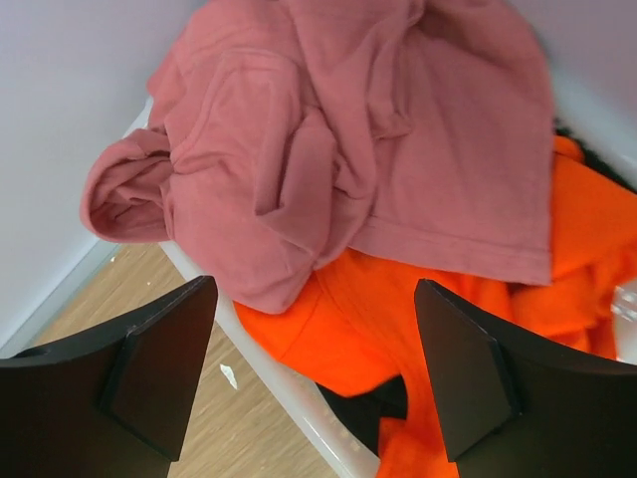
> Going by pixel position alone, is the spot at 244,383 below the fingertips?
yes
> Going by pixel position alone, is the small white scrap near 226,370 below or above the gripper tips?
below
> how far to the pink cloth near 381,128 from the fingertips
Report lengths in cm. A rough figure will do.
approx. 10 centimeters
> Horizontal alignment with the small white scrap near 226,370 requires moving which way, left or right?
left
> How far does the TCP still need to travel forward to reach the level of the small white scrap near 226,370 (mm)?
approx. 68 millimeters
